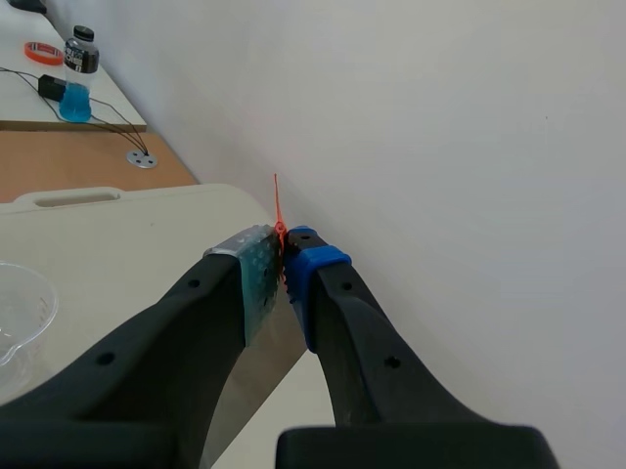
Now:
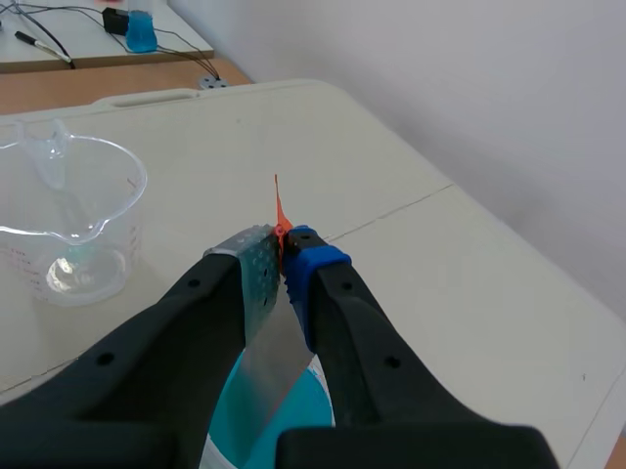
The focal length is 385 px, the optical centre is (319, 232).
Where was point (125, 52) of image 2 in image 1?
[56, 119]
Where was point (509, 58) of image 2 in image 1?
[382, 191]
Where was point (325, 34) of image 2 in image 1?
[246, 137]
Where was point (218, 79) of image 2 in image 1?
[146, 154]
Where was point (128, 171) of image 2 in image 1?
[42, 293]
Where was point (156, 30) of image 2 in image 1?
[92, 100]
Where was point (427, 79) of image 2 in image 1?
[324, 193]
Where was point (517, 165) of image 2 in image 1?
[387, 273]
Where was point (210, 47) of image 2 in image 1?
[143, 121]
